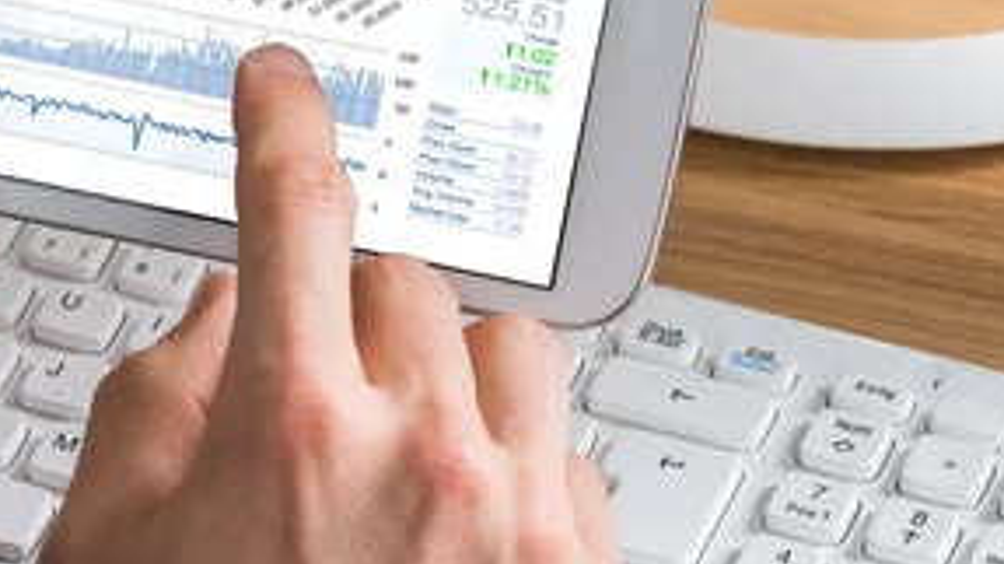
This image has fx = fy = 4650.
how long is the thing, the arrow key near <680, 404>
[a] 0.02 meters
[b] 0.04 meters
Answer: [b] 0.04 meters
